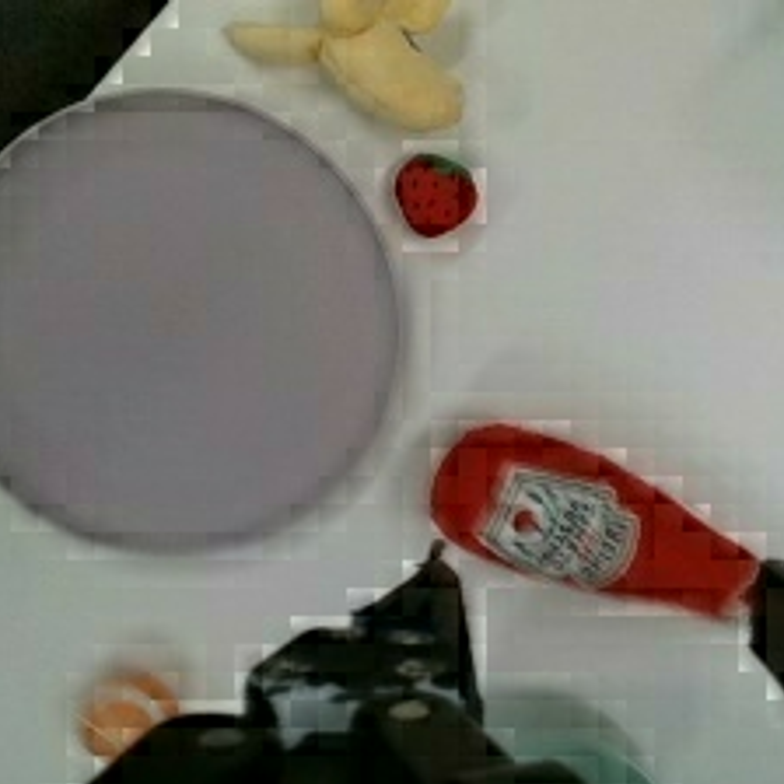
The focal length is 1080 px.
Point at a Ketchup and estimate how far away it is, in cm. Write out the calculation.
Pixel: (582, 526)
Edges: (572, 585), (617, 464)
Apparent size = √((617 − 572)² + (585 − 464)²) = 129 px
Physical size ≈ 6.7 cm
Distance from the camera = focal length × physical size / apparent size = 1080 × 6.7 / 129 = 56.1 cm
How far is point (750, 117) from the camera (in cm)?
59.7
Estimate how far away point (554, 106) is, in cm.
58.7
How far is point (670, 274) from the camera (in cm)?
59.1
